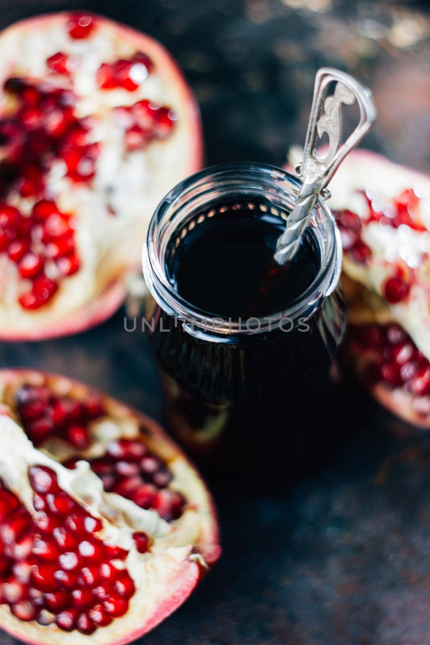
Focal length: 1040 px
<question>distance camera the glass jar</question>
<answer>28.2 cm.</answer>
<question>Depth reading at the jar neck?</question>
<answer>29.6 cm.</answer>
<question>width of the jar neck?</question>
<answer>5.1 cm.</answer>
